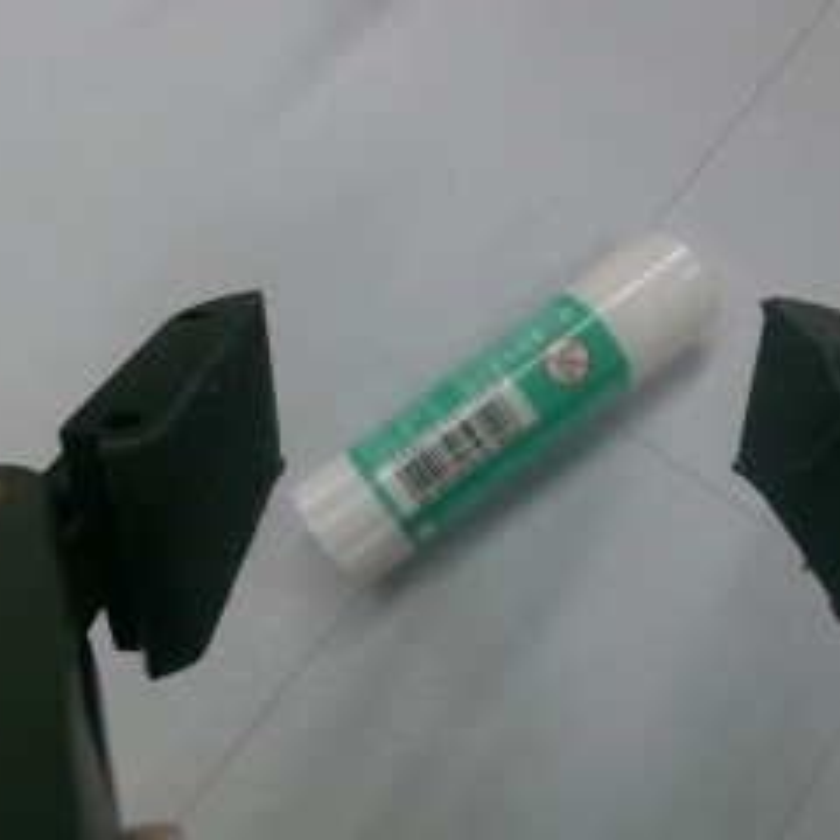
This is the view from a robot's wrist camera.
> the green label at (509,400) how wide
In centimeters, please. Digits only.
2.3
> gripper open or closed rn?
open
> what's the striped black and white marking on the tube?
It's a printed barcode on a white patch.
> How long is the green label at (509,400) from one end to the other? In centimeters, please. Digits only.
5.5
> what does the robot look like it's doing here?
It looks like it's lining up to pick up the glue stick.
